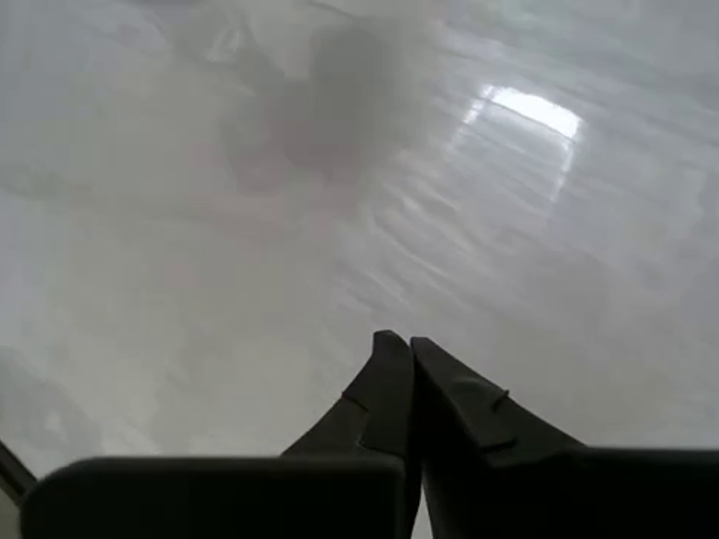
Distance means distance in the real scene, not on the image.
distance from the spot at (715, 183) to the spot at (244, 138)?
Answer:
0.181 m.
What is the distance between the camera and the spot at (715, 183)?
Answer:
0.153 m.
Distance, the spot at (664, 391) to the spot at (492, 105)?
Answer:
0.115 m.
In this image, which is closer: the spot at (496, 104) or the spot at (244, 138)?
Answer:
The spot at (496, 104).
